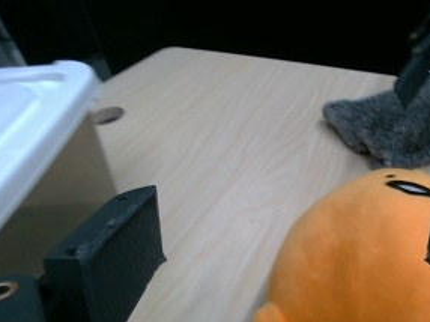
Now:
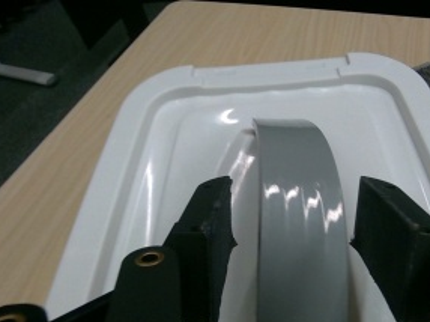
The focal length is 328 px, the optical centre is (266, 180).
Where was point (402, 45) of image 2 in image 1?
[340, 90]
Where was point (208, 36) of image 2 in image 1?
[183, 73]
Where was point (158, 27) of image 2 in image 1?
[147, 65]
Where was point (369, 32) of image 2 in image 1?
[316, 79]
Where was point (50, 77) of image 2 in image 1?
hidden
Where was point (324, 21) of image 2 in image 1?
[282, 69]
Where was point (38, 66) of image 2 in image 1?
hidden
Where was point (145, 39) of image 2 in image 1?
[133, 72]
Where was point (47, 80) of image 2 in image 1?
hidden
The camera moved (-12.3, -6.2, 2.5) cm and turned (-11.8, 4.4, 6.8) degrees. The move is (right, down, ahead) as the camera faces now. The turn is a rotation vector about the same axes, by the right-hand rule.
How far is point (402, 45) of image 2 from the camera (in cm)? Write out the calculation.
Match in image 1: (340, 90)
Lens distortion: small
Without the rotation = (340, 90) rotated by (11.8, -4.4, -6.8) degrees = (303, 6)
Disparity in x = 303 - 402 = -99 px
Pixels from centre = 303 - 266 = 37 px
Depth = (focal length * move right - pixels from centre * move ahead) / disparity = (328 * (-12.3) - 37 * 2.5) / (-99) = (-4034.4 - 92.5) / (-99) = -4126.9 / (-99) = 41.7 cm
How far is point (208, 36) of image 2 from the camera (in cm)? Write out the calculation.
Match in image 1: (183, 73)
Lens distortion: small
Without the rotation = (183, 73) rotated by (11.8, -4.4, -6.8) degrees = (128, 2)
Disparity in x = 128 - 208 = -80 px
Pixels from centre = 128 - 266 = -138 px
Depth = (focal length * move right - pixels from centre * move ahead) / disparity = (328 * (-12.3) - (-138) * 2.5) / (-80) = (-4034.4 - (-345)) / (-80) = -3689.4 / (-80) = 46.1 cm
